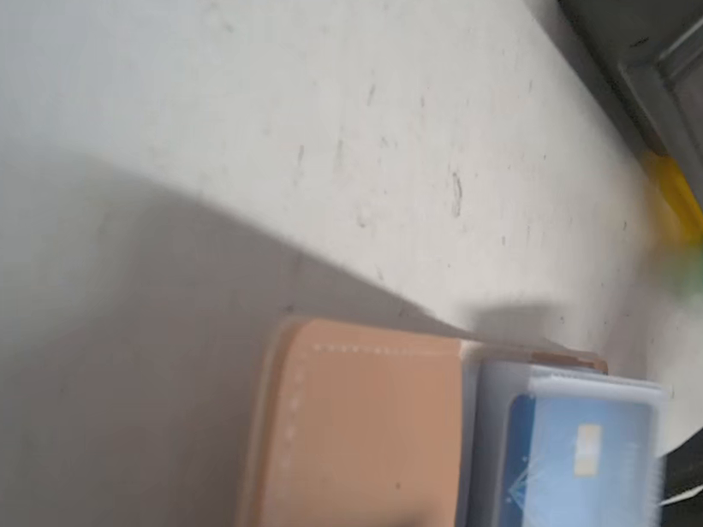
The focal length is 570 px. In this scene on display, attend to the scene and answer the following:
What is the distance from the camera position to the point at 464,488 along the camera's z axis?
3.98 inches

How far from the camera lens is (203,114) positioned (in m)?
0.07

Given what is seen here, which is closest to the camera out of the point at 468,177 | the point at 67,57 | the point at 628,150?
the point at 67,57

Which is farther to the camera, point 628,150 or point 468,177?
point 628,150

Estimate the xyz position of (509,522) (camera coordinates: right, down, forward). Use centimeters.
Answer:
(3.0, 4.5, 10.2)

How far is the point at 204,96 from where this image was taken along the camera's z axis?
7.5 centimetres

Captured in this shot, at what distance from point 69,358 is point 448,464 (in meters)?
0.06

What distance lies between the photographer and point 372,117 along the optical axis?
97 mm

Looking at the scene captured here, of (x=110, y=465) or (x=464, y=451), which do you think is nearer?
(x=110, y=465)

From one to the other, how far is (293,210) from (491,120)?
6.2 cm

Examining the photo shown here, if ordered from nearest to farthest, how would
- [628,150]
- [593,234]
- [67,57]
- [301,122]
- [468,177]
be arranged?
[67,57]
[301,122]
[468,177]
[593,234]
[628,150]

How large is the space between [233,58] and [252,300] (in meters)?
0.03

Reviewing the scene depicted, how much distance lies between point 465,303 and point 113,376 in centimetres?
7.5

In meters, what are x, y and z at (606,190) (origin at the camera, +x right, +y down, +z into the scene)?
(0.089, -0.023, 0.189)

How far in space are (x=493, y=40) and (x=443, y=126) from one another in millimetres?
29

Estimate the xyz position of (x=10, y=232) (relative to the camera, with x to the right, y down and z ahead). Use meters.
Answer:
(-0.032, -0.003, 0.061)

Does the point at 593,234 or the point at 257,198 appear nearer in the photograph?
the point at 257,198

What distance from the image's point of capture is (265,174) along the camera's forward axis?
82 mm

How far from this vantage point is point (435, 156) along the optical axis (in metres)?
0.11

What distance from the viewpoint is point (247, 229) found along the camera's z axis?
0.264ft

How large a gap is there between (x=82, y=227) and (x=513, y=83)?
0.10m

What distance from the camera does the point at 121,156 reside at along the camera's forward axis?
68mm

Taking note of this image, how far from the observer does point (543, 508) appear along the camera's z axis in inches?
4.22
